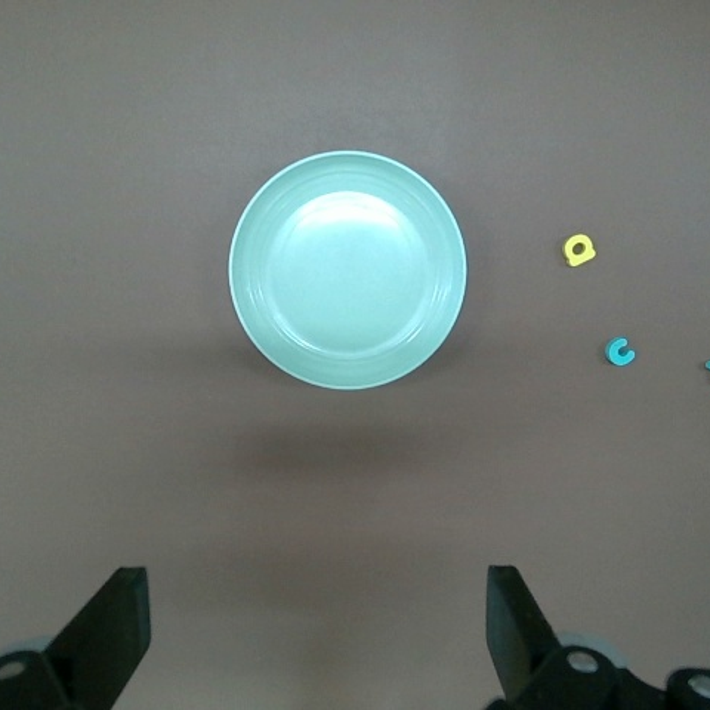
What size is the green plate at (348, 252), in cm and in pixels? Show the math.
Actual span ≈ 19.7 cm
Opposite edges: (347, 151), (347, 388)
Span in pixels = 388 - 151 = 237 px
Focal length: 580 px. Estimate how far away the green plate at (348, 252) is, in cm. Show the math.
Depth = focal length · actual span / span in pixels = 580 · 19.7 / 237 = 48.2 cm
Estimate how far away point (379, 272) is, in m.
0.499
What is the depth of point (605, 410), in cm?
53.6
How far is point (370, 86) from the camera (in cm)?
47.1
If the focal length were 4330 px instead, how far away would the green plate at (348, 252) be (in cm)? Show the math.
Depth = focal length · actual span / span in pixels = 4330 · 19.7 / 237 = 359.9 cm
